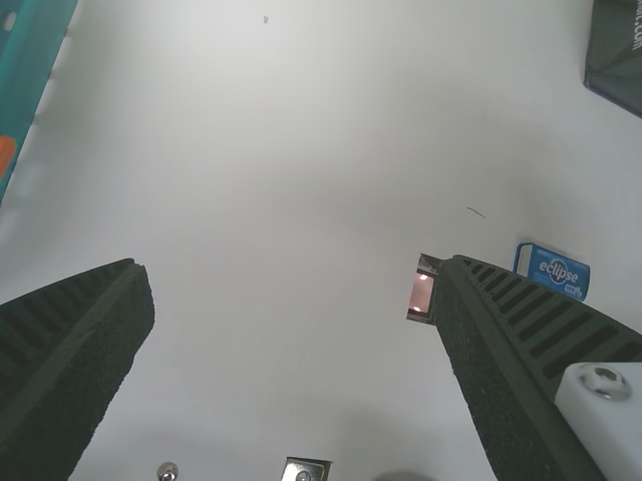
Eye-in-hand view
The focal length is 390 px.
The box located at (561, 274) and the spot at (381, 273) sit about 0.185 metres from each other.
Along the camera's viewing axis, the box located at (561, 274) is 0.375 metres out.
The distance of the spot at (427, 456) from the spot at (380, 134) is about 0.284 metres.
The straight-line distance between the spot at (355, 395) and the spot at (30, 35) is 0.324 metres.
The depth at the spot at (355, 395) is 0.318 metres.
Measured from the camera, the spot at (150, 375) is 0.271 metres away.
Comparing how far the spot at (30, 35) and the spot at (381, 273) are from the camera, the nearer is the spot at (30, 35).
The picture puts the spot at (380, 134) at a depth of 0.348 metres.
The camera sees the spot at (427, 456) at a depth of 0.335 metres.
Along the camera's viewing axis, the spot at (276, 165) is 0.314 metres out.
